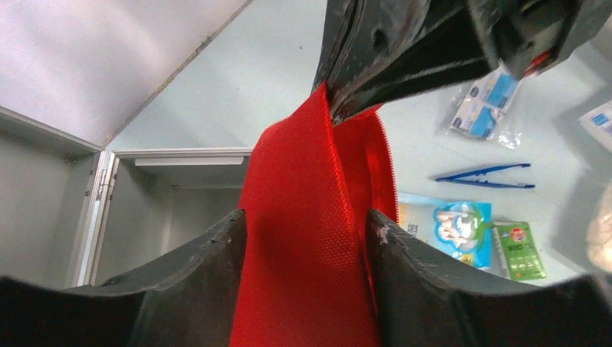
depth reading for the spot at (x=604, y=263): 0.326m
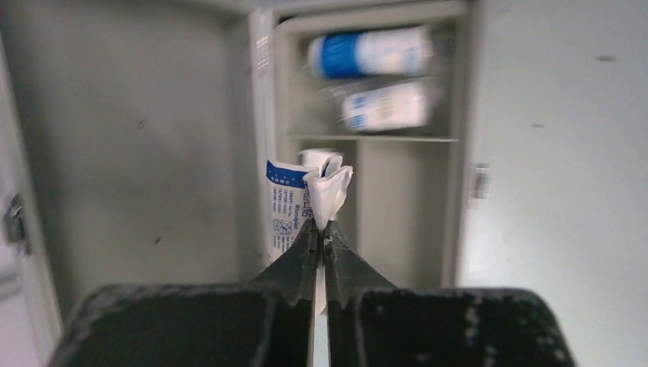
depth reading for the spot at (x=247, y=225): 0.302m
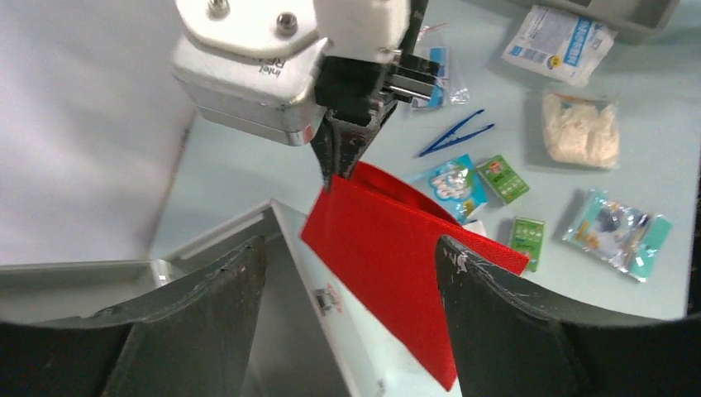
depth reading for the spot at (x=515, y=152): 0.467m
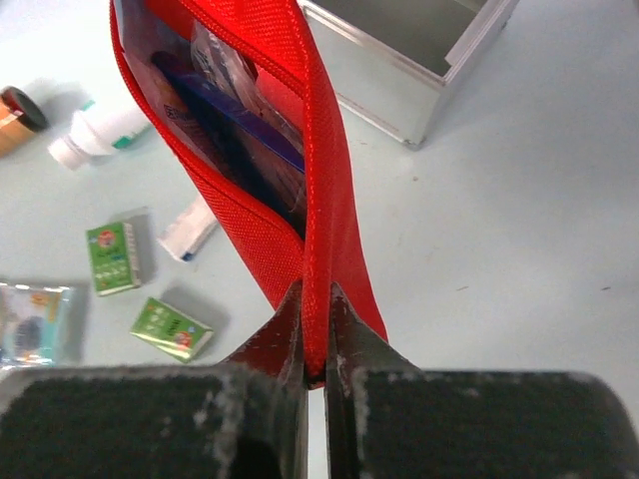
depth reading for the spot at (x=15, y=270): 0.395m
